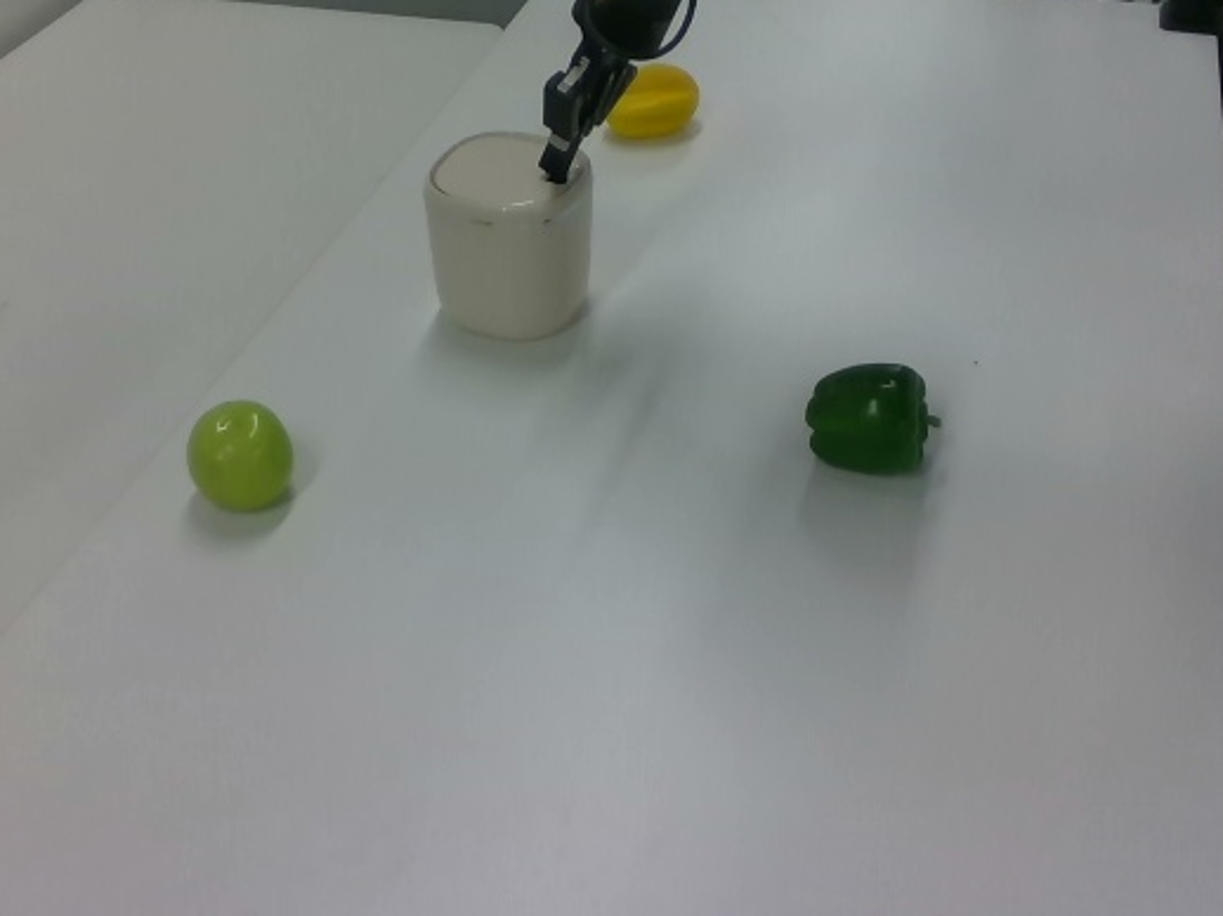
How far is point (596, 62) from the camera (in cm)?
109.2
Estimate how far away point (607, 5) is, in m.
1.073
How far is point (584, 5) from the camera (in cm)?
108.8
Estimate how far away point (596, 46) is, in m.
1.088
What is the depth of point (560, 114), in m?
1.111
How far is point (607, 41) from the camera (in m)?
1.083
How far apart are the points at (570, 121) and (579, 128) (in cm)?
3.4
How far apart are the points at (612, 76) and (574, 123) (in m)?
0.046
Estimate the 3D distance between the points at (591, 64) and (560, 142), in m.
0.089
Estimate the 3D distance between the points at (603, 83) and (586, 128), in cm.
5.3
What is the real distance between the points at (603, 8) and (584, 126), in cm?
10.6
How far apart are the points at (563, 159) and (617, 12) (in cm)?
14.1
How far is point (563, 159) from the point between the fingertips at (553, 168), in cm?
1.8
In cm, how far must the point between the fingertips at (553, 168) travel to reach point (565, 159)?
2.0
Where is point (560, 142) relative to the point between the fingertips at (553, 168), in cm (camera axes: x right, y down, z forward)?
0.5, -1.8, -2.2
